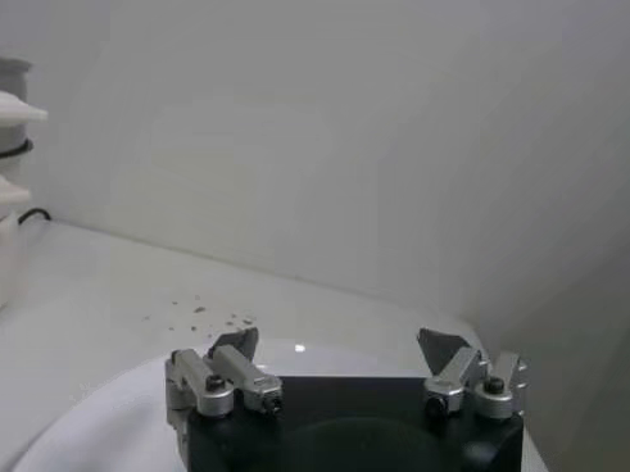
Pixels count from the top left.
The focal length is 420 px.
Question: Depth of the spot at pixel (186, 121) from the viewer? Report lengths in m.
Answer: 0.569

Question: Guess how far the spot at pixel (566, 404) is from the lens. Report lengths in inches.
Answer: 23.5

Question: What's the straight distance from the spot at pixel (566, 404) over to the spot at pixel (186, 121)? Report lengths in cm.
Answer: 67.0

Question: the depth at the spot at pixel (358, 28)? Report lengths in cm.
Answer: 50.9

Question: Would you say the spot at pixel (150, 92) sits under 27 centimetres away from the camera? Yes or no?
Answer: No.

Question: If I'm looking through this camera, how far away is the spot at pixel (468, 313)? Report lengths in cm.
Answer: 58.1

